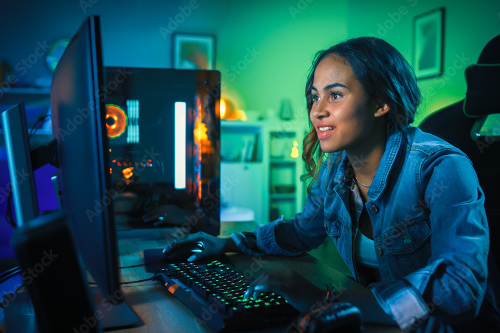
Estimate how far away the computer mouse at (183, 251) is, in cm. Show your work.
Edges: (165, 258), (203, 245)
Real size ~ 10.0 cm
Size in pixels = sqrt((203 - 165)**2 + (258 - 245)**2) = 40 px
Focal length ~ 430 px
Depth = focal length * real size / size in pixels = 430 * 10.0 / 40 = 107.5 cm
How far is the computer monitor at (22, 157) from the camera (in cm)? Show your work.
Edges: (12, 106), (26, 221)
Real size ~ 17.7 cm
Size in pixels = sqrt((26 - 12)**2 + (221 - 106)**2) = 116 px
Depth = focal length * real size / size in pixels = 430 * 17.7 / 116 = 65.6 cm
